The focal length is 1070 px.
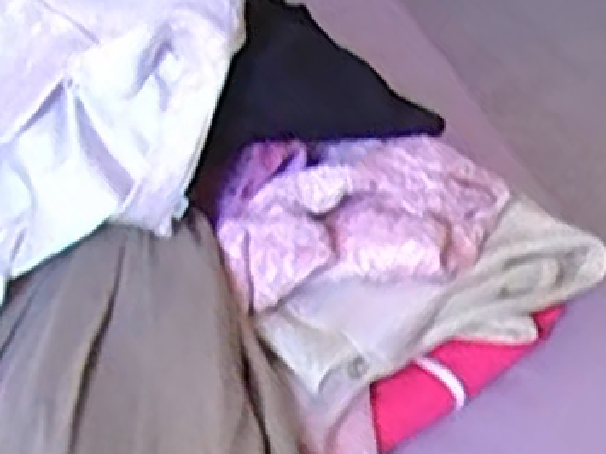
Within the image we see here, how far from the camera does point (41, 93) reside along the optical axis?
66.5cm

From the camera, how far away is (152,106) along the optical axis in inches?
25.68

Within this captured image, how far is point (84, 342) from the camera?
632 mm

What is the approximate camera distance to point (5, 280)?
0.678 meters

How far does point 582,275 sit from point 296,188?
21.0 cm

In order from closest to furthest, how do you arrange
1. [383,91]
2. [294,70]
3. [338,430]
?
[338,430] < [294,70] < [383,91]

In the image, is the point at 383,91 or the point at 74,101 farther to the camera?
the point at 383,91

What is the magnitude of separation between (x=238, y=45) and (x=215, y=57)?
1.9 cm

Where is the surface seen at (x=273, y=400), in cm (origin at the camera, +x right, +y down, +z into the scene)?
(-1.7, 10.1, 62.9)

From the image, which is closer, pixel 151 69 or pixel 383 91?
pixel 151 69

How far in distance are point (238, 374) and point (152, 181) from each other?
12.4cm

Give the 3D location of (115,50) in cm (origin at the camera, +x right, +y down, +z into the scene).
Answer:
(-11.6, -10.9, 65.5)

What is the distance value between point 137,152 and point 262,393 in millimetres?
161

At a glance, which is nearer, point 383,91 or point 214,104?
point 214,104

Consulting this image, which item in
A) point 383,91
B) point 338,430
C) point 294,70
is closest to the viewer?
point 338,430

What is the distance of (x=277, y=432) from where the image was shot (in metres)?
0.613

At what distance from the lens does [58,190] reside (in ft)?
2.159

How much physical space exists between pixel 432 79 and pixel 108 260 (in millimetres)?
792

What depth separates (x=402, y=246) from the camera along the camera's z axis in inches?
27.32

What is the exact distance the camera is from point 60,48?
677mm

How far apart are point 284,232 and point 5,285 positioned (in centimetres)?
18.1

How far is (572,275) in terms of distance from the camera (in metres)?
0.738

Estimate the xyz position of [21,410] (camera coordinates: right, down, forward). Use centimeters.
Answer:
(-16.5, 10.7, 62.7)
